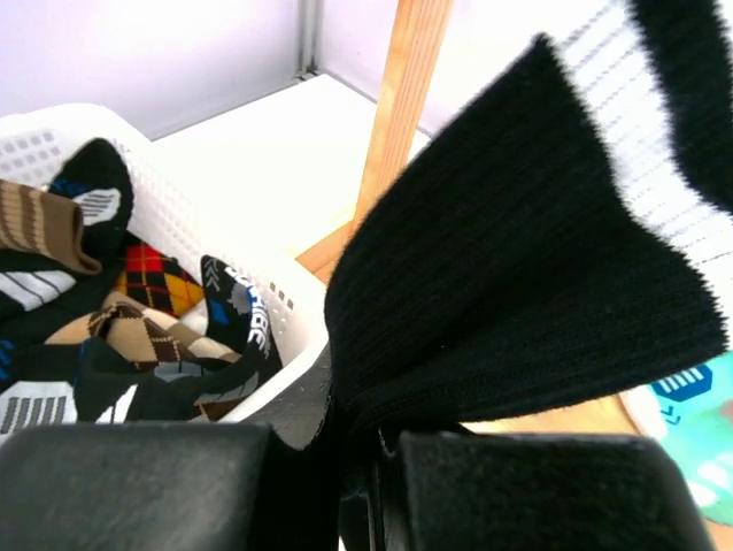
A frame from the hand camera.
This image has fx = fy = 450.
The distance from the camera to point <183, 319> comes out to 383 mm.
Point <90, 223> lies at roughly 381 mm from the camera.
Point <98, 212> and point <406, 33> are 297 mm apart.
Seen from the camera, point <406, 33> lies at a depth of 305 mm.
